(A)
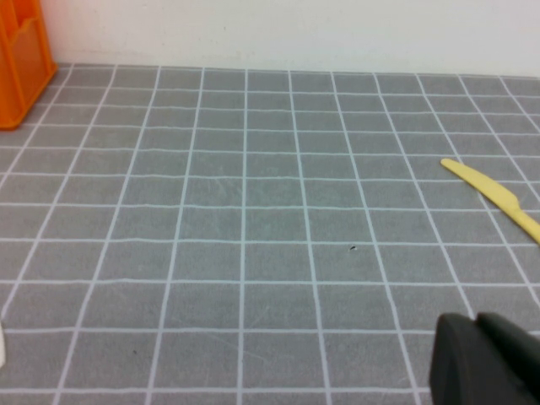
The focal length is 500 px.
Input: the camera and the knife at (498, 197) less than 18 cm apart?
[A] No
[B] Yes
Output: [A]
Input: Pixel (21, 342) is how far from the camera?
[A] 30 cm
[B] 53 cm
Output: [A]
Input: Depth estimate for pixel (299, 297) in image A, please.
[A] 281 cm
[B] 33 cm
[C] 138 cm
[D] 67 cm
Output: [B]
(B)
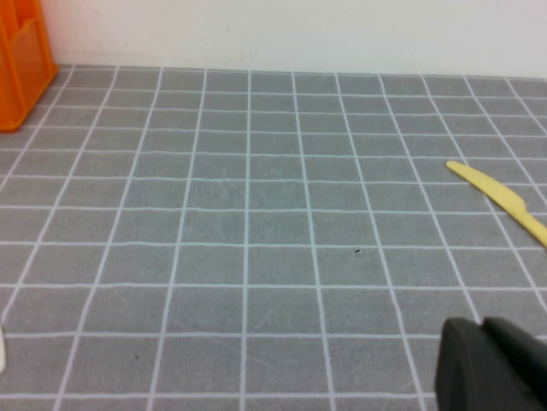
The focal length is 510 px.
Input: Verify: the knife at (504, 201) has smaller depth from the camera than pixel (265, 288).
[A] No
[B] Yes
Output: [A]
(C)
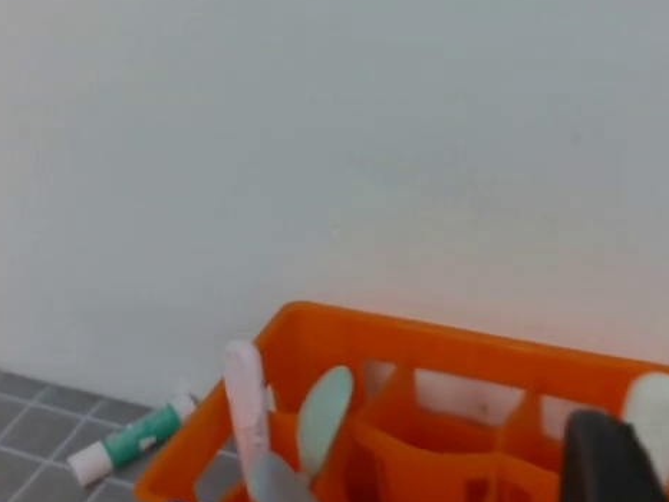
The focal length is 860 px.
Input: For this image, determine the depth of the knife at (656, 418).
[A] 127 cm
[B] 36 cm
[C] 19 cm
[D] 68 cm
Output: [B]
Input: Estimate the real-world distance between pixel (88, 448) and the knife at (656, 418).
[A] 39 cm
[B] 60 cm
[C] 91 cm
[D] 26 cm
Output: [A]
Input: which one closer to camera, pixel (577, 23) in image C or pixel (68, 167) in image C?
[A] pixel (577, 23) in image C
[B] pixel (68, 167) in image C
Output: [A]
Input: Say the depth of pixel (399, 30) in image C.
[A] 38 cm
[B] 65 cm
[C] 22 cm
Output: [A]
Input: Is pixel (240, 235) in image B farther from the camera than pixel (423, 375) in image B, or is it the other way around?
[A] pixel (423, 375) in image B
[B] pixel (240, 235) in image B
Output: [B]
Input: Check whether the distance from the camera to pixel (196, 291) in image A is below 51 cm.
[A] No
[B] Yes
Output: [B]
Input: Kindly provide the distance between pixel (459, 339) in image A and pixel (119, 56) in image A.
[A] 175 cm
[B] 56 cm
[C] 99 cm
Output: [B]
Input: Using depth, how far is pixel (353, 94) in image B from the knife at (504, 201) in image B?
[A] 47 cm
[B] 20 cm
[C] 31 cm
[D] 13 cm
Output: [B]
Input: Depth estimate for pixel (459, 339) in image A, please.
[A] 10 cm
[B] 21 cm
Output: [A]
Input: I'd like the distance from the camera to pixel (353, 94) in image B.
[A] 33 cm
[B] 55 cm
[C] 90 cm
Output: [B]
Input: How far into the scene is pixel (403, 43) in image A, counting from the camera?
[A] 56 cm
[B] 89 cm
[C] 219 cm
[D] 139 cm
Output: [A]
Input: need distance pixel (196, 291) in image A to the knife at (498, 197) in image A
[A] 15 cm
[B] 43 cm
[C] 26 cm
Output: [C]
